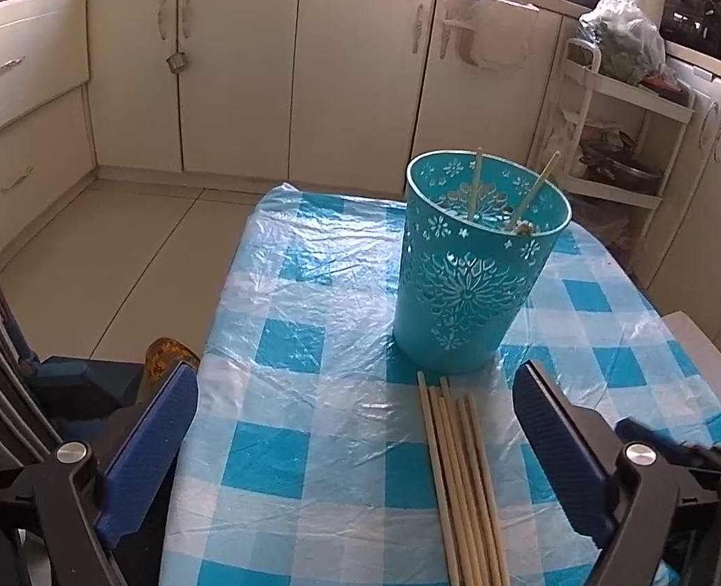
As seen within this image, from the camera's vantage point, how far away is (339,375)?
0.351 meters

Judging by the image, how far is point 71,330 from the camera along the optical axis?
2.793ft

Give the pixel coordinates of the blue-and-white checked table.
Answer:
(301, 422)

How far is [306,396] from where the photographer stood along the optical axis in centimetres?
33.1

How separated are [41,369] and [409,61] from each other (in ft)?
3.664

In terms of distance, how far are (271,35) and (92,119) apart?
2.323ft

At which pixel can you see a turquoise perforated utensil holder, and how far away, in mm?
[477, 263], 275 mm

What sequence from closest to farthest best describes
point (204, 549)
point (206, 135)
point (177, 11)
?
point (204, 549), point (177, 11), point (206, 135)

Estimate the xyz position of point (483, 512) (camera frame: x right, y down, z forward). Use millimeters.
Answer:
(86, 157, 263)

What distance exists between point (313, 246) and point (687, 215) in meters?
1.044

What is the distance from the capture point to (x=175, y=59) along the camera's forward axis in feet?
3.382

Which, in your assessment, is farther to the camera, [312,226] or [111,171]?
[111,171]

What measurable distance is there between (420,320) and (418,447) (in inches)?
3.98

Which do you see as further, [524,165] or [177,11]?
[524,165]

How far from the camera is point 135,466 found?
7.6 cm

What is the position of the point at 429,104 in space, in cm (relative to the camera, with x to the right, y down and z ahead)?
(20.1, -53.2, 111.5)

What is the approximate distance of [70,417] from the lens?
55.7cm

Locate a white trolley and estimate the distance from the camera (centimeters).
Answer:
(612, 132), 102.0 centimeters

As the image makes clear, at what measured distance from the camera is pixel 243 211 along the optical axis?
128.3 cm

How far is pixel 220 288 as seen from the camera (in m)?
1.037
